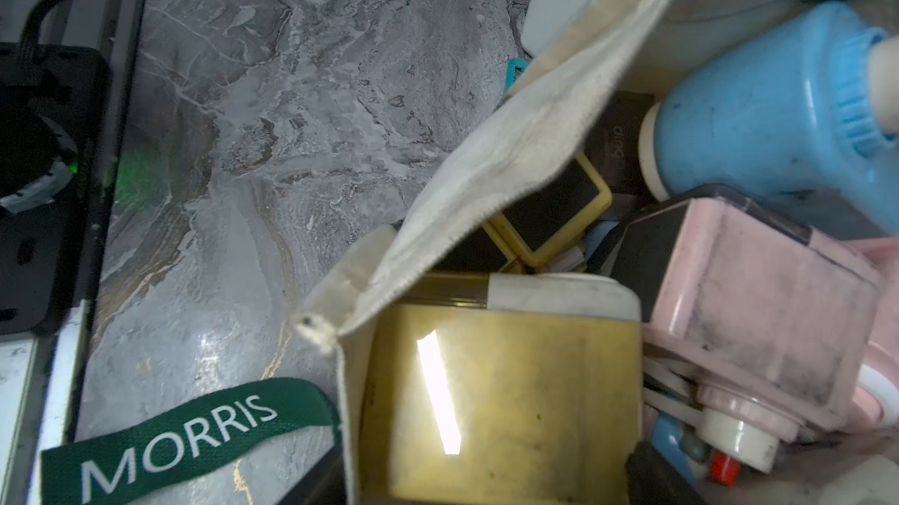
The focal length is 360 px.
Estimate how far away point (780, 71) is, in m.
0.105
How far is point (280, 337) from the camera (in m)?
0.223
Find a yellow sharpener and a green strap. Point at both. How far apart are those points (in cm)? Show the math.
Yellow sharpener: pixel (577, 206), depth ≈ 15.3 cm
Green strap: pixel (100, 473), depth ≈ 17.3 cm
Gap in the image plane ≈ 25.6 cm
Depth gap = 17.3 - 15.3 = 2.0 cm
Distance = sqrt(gap in the image plane^2 + depth gap^2) = sqrt(25.6^2 + 2.0^2) = 25.7 cm
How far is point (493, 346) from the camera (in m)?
0.091
